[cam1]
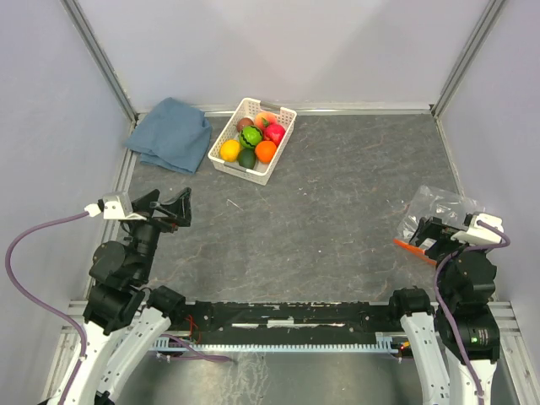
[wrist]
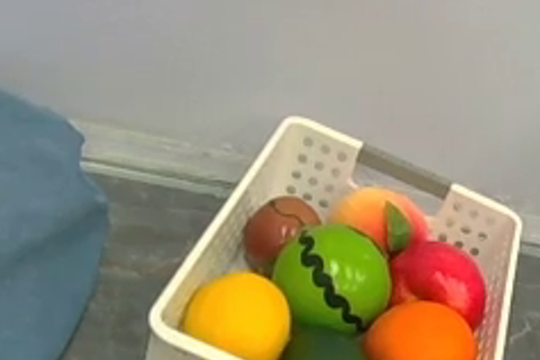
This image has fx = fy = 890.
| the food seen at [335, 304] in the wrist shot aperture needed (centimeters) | 7.3 |
